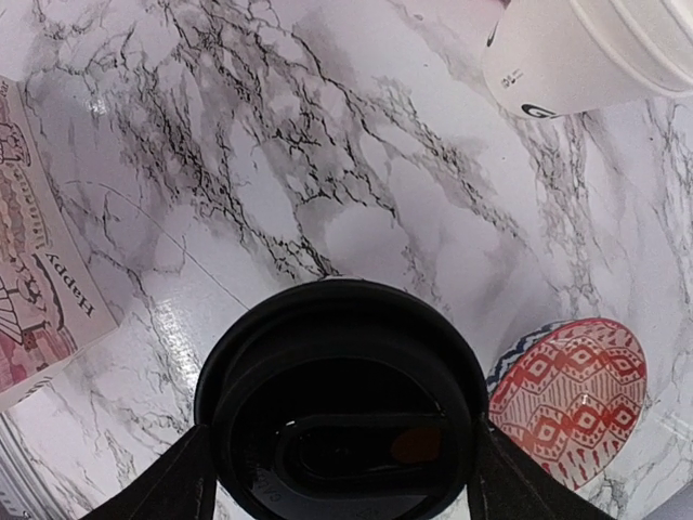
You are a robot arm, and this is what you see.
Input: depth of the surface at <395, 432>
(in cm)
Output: about 9.7 cm
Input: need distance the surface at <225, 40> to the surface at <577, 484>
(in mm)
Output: about 345 mm
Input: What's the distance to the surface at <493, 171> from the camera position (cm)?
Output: about 20.2 cm
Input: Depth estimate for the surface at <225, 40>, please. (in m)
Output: about 0.190 m
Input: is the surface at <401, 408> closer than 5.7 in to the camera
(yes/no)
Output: yes
